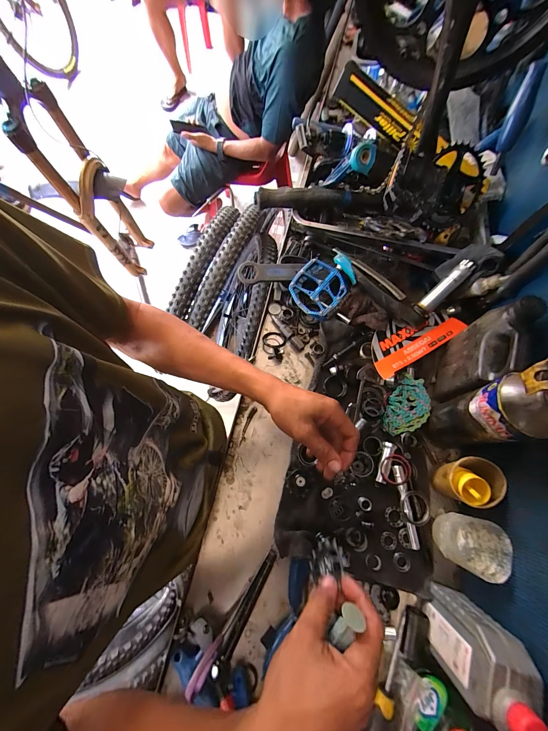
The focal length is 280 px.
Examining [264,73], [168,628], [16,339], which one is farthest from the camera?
[264,73]

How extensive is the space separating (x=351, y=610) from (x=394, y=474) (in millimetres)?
259

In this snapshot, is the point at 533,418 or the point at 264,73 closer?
the point at 533,418

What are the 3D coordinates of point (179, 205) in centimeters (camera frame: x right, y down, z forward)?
(-44.1, -74.5, 128.8)

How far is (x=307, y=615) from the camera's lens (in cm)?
25.8

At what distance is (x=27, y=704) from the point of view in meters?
0.161

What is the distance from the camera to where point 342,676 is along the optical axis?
219 mm

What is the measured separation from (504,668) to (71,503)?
46.2 centimetres

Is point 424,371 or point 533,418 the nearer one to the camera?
point 533,418

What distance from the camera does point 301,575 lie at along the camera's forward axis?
429mm

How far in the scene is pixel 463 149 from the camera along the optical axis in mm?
480

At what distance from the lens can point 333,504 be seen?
47.9 cm

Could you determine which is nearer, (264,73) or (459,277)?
(459,277)

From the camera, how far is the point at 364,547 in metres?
0.458

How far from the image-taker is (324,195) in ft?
1.773

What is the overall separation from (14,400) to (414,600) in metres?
0.592

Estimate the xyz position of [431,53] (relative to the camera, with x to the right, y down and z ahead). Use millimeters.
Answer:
(189, -373, 330)

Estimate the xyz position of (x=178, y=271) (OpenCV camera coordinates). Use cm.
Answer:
(-62.8, -61.7, 180.3)

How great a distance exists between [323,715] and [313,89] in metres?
1.497

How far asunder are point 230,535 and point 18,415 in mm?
398

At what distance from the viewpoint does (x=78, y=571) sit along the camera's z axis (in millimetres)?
193

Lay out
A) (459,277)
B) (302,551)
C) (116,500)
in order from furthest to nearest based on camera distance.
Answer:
1. (459,277)
2. (302,551)
3. (116,500)

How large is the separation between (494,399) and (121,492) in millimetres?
417
